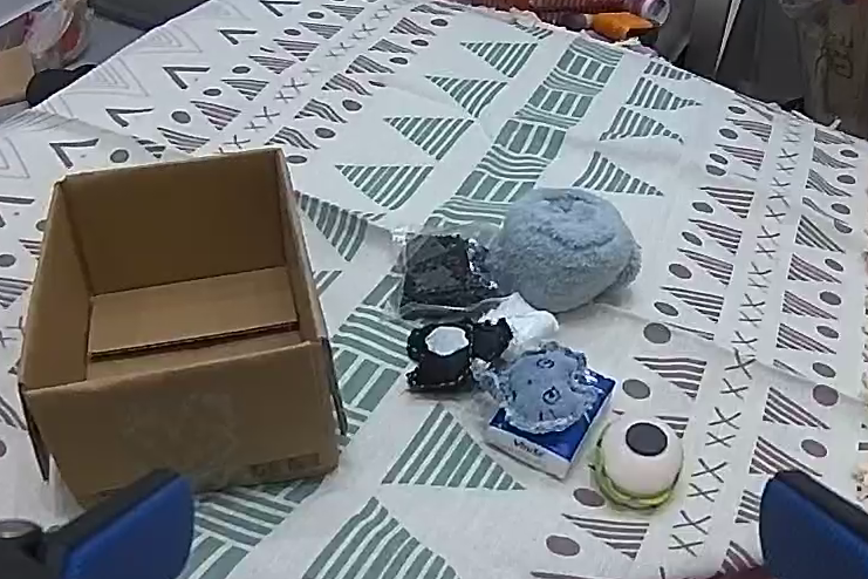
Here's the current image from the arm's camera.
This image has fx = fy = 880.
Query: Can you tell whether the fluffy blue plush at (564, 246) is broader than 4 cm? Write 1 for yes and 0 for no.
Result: 1
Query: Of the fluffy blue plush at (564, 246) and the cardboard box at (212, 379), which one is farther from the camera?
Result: the fluffy blue plush
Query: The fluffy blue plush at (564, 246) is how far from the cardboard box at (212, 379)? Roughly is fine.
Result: 24 cm
